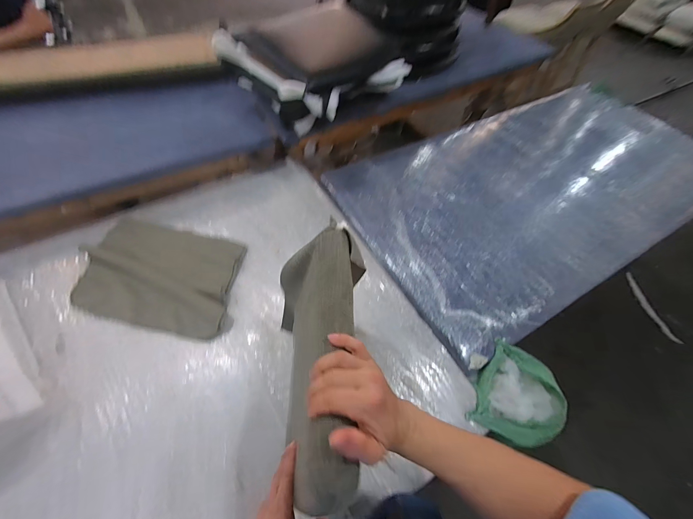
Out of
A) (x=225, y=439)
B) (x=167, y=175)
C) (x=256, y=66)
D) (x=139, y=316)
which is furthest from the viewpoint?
(x=167, y=175)

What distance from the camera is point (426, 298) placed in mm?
914

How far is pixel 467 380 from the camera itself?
31.42 inches

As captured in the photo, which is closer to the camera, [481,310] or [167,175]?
[481,310]

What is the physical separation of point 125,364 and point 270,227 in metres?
0.57

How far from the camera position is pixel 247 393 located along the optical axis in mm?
767

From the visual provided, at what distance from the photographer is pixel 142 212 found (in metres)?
1.08

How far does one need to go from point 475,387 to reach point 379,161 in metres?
0.91

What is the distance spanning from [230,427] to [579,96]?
249.6 cm

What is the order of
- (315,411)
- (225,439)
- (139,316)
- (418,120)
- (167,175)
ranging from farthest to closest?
(418,120) > (167,175) > (139,316) > (225,439) > (315,411)

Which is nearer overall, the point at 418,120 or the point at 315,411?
the point at 315,411

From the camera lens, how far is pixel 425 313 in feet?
2.93

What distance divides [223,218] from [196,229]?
0.330 feet

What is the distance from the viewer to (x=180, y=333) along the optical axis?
82.5cm

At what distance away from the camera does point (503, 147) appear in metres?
1.35

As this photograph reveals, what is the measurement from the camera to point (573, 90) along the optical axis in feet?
5.71

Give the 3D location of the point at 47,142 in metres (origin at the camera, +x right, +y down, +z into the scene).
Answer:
(-1.094, -0.431, 1.082)

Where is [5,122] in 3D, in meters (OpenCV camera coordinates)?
(-1.251, -0.504, 1.083)

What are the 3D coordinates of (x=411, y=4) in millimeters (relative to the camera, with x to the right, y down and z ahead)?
(266, -1043, 1204)

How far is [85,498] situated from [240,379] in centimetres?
37.1

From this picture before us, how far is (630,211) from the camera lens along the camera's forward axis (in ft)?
3.81

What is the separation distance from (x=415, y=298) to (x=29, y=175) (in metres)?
1.39

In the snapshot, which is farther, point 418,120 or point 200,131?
point 418,120
